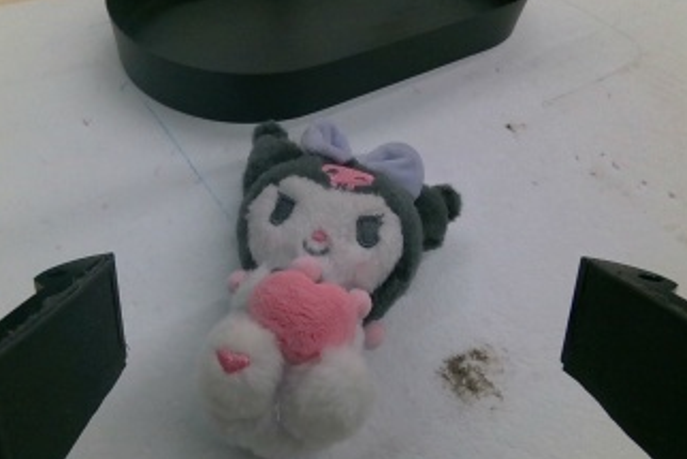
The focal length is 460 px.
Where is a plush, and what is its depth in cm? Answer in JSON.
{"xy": [342, 220], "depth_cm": 14.6}
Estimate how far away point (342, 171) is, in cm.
16.2
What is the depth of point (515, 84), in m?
0.290
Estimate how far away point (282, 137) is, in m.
0.198
